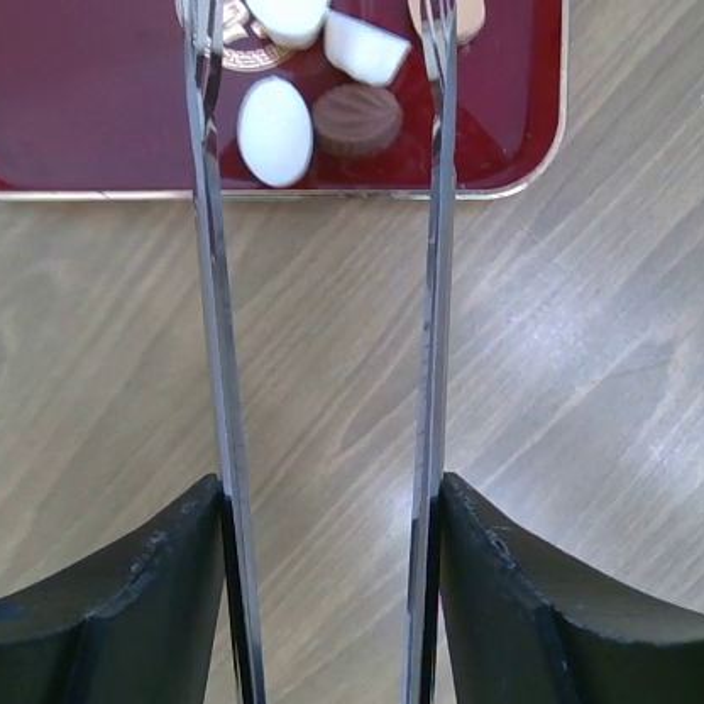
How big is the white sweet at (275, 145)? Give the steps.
Real size ≈ 3.9 cm
Edges: (275, 78), (275, 187)
Apparent size = 187 - 78 = 109 px
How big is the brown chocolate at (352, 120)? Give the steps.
Real size ≈ 3.4 cm
Edges: (313, 120), (401, 120)
Apparent size = 401 - 313 = 88 px
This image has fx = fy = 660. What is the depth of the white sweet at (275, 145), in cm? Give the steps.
Depth = focal length × real size / apparent size = 660 × 3.9 / 109 = 23.6 cm
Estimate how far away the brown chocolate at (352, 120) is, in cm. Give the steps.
Depth = focal length × real size / apparent size = 660 × 3.4 / 88 = 25.5 cm
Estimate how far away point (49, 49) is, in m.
0.265
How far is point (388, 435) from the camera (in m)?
0.275
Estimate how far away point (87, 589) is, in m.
0.084
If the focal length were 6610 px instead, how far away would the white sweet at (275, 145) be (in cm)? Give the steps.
Depth = focal length × real size / apparent size = 6610 × 3.9 / 109 = 236.5 cm
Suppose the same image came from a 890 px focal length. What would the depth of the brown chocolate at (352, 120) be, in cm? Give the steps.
Depth = focal length × real size / apparent size = 890 × 3.4 / 88 = 34.4 cm
